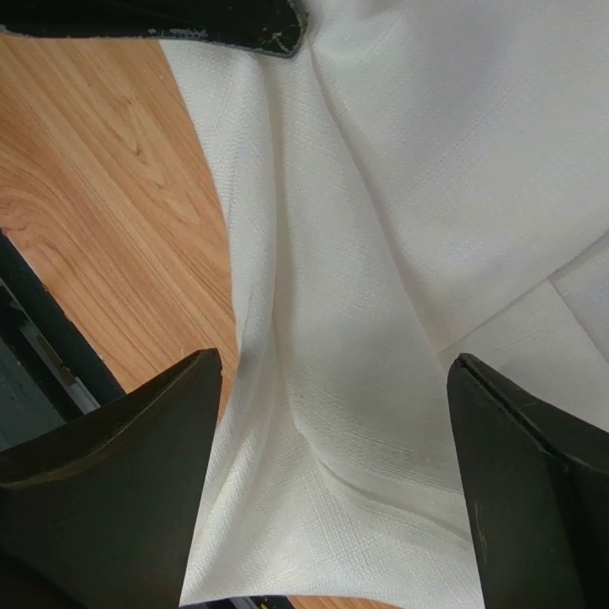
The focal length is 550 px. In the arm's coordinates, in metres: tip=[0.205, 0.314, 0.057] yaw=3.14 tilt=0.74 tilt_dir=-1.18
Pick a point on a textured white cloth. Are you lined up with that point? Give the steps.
Textured white cloth: pixel (548, 184)
Where the gripper would land, going straight down: (352, 346)
Gap right in the picture ≈ 0.054 m
Gap up in the picture ≈ 0.047 m
Picture right, in the arm's axes = (cos(yaw), sin(yaw)) = (cos(3.14), sin(3.14)) = (-1.000, 0.002)
Picture up, in the arm's axes = (-sin(yaw), cos(yaw)) = (-0.002, -1.000)
Move = gap right · picture right + gap up · picture up = 0.054 · (-1.000, 0.002) + 0.047 · (-0.002, -1.000) = (-0.054, -0.047) m
New position = tip + move = (0.205, 0.314) + (-0.054, -0.047) = (0.151, 0.267) m
Length of the move = √((-0.054)² + (-0.047)²) = 0.072 m
Lined up (within 0.02 m)? 0.072 ≥ 0.02, so no
